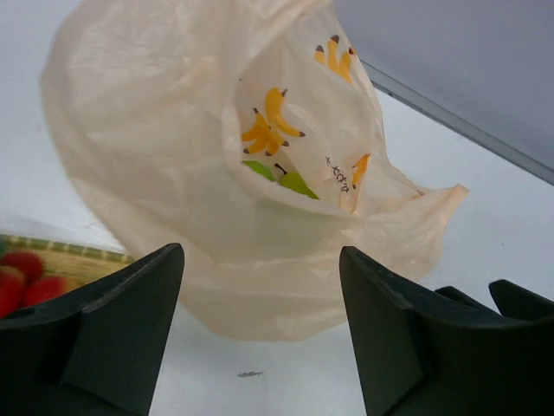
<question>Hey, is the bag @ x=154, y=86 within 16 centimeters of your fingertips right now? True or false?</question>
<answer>false</answer>
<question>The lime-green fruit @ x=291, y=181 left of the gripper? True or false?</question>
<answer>false</answer>
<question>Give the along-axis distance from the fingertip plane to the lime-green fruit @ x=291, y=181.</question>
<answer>Looks like 6.0 inches.</answer>
